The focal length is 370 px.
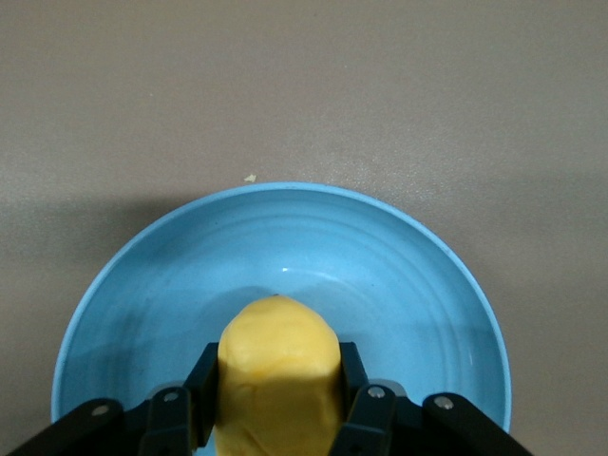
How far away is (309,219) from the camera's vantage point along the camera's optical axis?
6.44 inches

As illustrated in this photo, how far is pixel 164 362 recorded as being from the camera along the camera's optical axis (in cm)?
16.7

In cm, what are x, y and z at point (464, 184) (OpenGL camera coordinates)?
(7.7, 2.2, -17.8)

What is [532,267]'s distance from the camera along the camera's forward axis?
182 millimetres

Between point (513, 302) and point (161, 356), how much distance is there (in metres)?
0.172

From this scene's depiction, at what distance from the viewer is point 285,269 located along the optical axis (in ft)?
0.552

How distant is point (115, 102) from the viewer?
6.64 inches

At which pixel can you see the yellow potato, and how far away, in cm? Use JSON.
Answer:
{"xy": [278, 367], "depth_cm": 12.6}

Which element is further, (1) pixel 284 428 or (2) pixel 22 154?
(2) pixel 22 154

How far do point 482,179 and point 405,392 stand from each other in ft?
0.355

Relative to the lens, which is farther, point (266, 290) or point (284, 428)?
point (266, 290)

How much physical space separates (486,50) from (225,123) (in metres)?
0.129

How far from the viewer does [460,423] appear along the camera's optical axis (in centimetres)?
9.9

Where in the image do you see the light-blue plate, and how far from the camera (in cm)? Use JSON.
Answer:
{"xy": [399, 275], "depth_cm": 16.7}

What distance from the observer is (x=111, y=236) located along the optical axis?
0.172 m

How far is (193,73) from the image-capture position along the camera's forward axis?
169 millimetres

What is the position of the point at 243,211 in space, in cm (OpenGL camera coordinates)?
(-2.7, 0.8, -16.0)

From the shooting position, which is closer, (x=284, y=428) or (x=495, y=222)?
(x=284, y=428)
